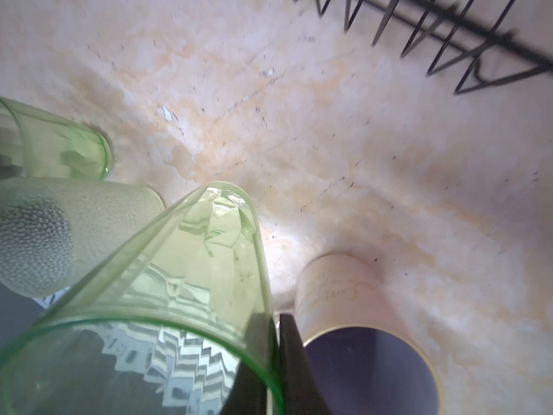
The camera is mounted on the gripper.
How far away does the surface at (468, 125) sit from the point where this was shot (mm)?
Roughly 210 mm.
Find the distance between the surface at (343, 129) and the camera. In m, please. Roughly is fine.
I'd say 0.23 m.
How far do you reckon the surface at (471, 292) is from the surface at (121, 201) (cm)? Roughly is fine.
That's roughly 34 cm.
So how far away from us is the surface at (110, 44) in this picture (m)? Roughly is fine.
I'd estimate 0.25 m.
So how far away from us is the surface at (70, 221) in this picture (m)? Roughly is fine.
0.15 m or so.
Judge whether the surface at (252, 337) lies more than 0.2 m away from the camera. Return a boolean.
false
